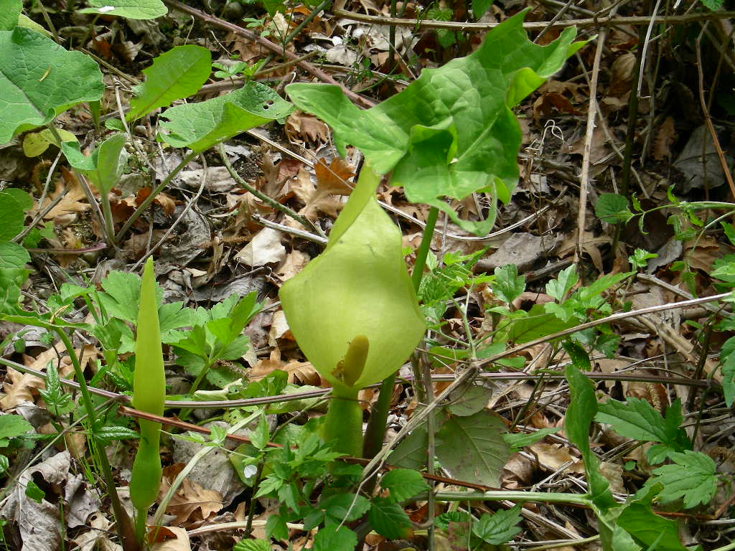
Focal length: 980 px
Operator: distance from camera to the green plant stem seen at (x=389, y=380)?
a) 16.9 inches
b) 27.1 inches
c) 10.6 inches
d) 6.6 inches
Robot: b
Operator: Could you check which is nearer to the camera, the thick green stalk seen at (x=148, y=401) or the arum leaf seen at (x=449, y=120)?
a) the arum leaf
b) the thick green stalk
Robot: a
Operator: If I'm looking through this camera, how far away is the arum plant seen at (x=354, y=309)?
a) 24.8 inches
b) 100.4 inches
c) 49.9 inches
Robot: a
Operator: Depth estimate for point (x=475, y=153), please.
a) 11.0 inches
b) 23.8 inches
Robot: b
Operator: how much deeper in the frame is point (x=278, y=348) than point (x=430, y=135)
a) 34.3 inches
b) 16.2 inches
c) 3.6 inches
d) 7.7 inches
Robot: b
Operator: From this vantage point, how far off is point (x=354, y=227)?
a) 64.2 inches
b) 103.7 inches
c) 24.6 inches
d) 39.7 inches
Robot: c
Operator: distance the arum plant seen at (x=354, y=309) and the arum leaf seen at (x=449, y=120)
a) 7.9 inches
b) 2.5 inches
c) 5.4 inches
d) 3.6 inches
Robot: c
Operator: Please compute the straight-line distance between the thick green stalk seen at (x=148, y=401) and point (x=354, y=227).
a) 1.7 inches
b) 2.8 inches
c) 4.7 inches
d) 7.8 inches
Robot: d
